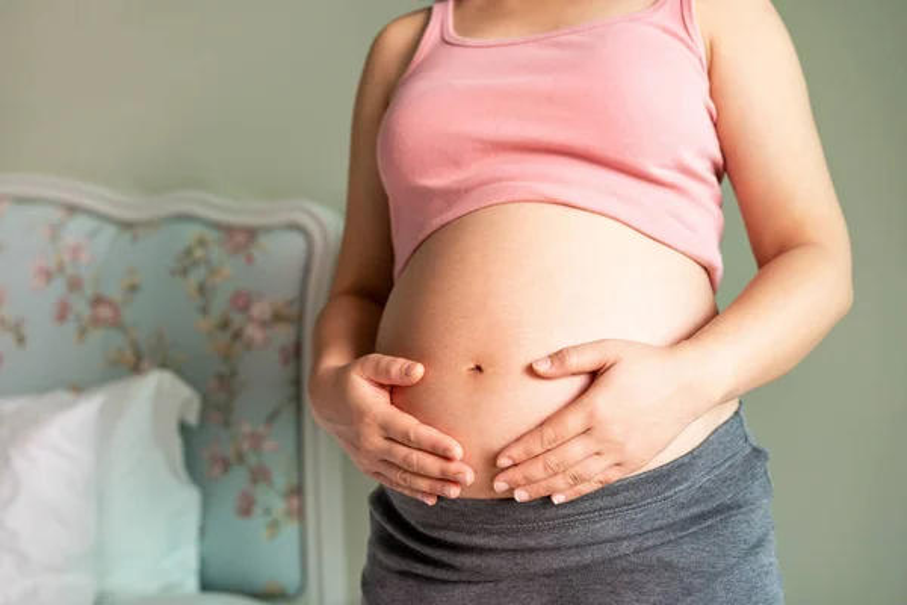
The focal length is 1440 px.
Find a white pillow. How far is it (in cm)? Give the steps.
Location: (148, 489)
Opposite edges: (145, 374), (148, 595)
Size in the image = sqrt((148 - 145)**2 + (595 - 374)**2) = 221 px
Actual size ~ 40.0 cm
Distance from the camera = focal length * actual size / size in the image = 1440 * 40.0 / 221 = 260.6 cm
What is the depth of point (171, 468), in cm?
266.4
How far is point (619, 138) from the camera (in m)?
1.83
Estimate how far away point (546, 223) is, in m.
1.81
